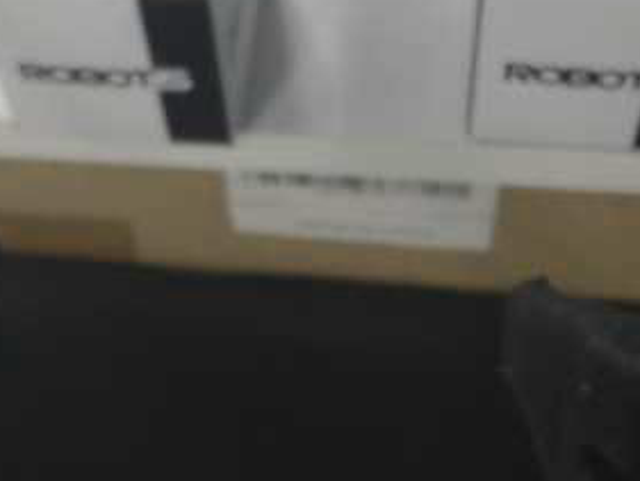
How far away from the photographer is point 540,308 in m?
0.15

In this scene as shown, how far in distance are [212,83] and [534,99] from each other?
6.5cm

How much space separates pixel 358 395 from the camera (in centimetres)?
41.2

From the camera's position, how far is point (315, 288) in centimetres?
42.8

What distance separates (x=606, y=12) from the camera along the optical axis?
0.28 meters

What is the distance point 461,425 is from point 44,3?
182 millimetres

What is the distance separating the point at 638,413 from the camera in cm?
12.7

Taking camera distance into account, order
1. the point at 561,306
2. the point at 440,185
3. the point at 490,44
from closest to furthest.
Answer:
the point at 561,306
the point at 490,44
the point at 440,185

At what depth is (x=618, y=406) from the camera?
13.1 cm

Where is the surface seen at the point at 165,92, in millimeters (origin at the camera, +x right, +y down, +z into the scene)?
(-32, -31, 305)

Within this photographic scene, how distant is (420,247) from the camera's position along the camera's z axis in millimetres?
408

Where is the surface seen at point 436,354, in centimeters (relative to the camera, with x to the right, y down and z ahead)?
(3.2, 3.2, 41.7)

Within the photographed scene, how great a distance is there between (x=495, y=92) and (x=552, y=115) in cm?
1.4

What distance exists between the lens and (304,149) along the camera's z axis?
32.8 cm

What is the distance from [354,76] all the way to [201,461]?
0.13m

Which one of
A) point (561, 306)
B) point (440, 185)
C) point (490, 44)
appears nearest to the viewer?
point (561, 306)

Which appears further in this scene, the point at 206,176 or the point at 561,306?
the point at 206,176

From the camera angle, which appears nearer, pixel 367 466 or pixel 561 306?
pixel 561 306

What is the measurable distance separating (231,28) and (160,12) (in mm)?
27

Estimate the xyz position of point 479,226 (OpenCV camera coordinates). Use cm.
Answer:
(4.2, -0.4, 39.4)

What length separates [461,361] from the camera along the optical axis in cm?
41.6

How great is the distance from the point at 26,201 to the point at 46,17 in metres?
0.13
